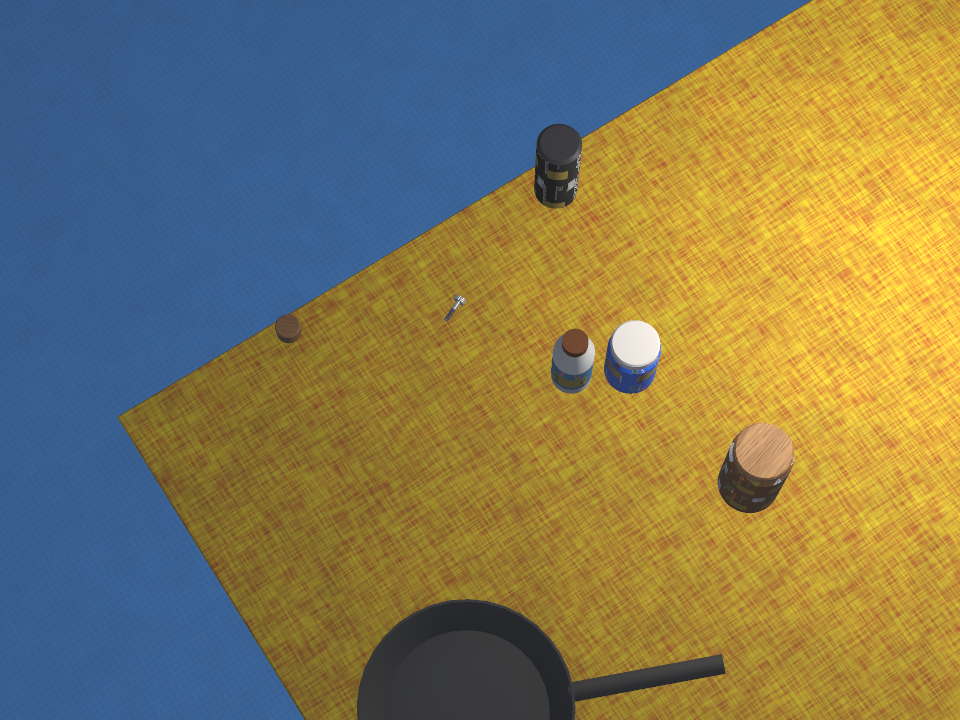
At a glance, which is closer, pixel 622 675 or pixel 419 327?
pixel 622 675

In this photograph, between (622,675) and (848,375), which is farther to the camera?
(848,375)

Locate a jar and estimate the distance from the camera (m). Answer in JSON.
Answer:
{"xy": [755, 467], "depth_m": 2.107}

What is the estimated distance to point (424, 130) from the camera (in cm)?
335.1

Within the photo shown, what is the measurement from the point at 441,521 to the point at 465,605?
0.386 ft

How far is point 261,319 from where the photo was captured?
3237 mm

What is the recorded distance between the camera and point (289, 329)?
228.6 cm

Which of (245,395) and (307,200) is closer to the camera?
(245,395)

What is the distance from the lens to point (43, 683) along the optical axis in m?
3.038

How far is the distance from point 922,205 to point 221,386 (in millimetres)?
878

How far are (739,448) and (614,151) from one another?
1.513 ft

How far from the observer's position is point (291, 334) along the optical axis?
7.493ft

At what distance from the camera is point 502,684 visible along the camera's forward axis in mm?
2165

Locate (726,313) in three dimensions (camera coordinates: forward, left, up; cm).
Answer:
(231.4, -29.5, 5.6)

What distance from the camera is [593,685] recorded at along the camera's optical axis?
2.119 m

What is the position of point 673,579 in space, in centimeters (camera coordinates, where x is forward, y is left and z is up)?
(220.8, -22.1, -25.1)

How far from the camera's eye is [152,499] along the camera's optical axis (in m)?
3.135

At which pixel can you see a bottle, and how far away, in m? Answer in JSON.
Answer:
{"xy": [572, 361], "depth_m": 2.193}

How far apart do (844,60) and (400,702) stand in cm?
97.3
